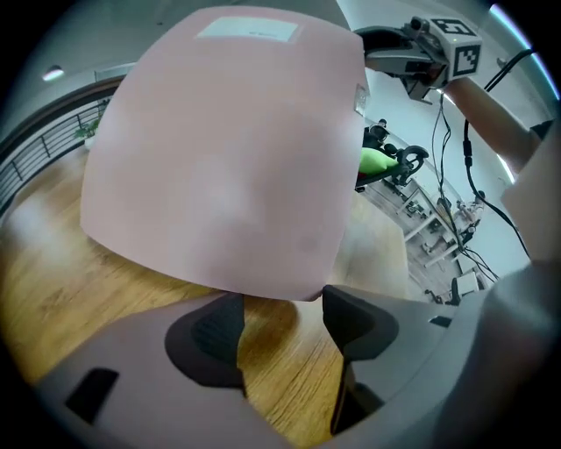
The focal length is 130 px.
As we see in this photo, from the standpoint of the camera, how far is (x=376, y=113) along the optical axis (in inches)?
108.60

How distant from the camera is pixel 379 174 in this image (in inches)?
23.70

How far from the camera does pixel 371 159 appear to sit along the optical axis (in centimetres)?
58.6
